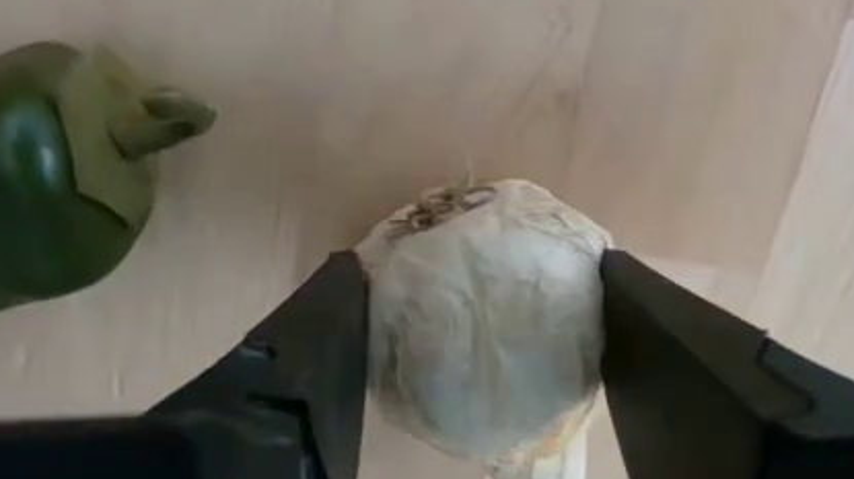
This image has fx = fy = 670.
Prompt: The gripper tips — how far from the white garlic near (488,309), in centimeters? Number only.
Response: 1.7

